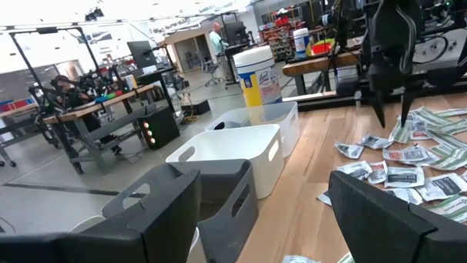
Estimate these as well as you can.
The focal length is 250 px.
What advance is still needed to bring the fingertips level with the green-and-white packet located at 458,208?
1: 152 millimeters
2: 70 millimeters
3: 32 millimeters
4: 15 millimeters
1: 152 millimeters

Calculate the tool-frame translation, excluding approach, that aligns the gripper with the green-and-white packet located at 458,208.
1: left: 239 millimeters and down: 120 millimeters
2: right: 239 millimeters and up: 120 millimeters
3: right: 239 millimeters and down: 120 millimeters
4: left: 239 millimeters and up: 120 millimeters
3: right: 239 millimeters and down: 120 millimeters

